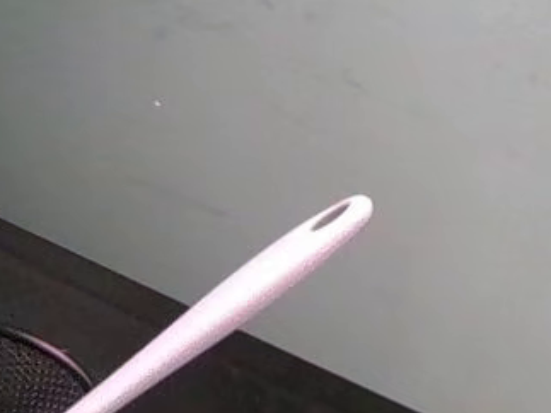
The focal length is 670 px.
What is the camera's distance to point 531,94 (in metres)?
0.64

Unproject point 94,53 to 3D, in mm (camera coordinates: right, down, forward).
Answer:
(-197, -164, 749)

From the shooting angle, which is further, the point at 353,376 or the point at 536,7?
the point at 353,376

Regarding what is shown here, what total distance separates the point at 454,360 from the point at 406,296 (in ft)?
0.29

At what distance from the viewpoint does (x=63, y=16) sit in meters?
0.75

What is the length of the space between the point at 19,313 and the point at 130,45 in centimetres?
42.5

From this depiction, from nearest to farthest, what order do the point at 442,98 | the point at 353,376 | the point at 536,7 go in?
the point at 536,7 < the point at 442,98 < the point at 353,376

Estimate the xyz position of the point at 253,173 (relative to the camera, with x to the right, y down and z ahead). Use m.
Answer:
(-0.024, -0.034, 0.730)

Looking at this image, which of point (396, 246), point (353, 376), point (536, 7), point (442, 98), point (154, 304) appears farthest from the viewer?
point (353, 376)

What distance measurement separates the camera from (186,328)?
0.17 meters

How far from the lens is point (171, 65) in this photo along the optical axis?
0.73 m

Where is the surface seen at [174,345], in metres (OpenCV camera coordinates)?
(-0.026, 0.036, 0.172)

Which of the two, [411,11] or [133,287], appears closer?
[133,287]

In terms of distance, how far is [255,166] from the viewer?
0.73 m

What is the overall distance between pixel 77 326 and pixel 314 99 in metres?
0.39

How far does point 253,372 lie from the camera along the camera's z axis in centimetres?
39.6

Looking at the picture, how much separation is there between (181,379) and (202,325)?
0.21 m

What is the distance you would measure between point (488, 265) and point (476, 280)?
20mm

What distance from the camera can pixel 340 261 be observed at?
0.73 m

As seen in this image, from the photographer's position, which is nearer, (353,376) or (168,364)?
(168,364)

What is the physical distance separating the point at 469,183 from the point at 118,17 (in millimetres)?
402

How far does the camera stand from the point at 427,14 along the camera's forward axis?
0.65 meters

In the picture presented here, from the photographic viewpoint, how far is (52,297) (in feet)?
1.31
